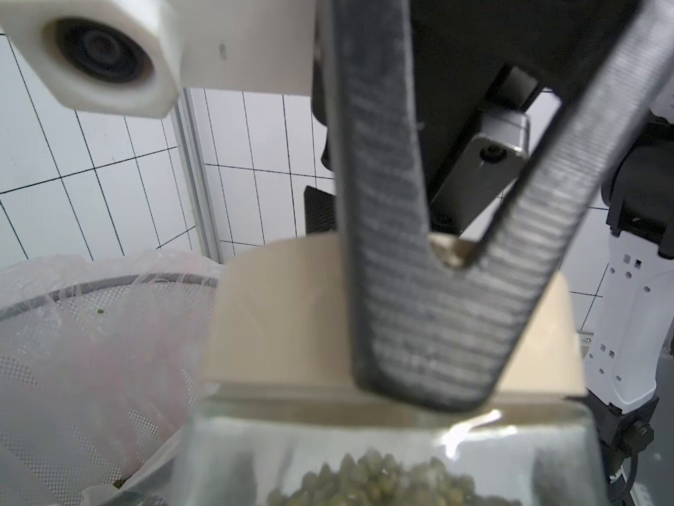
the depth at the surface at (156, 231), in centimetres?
about 71 cm
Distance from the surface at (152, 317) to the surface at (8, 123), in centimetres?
about 34 cm
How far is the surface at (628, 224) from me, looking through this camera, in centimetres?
about 28 cm
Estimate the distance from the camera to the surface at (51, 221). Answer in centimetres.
about 54 cm
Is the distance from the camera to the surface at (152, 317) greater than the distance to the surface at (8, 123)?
no
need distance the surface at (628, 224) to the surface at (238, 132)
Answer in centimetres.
about 65 cm
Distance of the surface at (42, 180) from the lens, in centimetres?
about 53 cm
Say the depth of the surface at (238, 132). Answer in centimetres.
about 71 cm
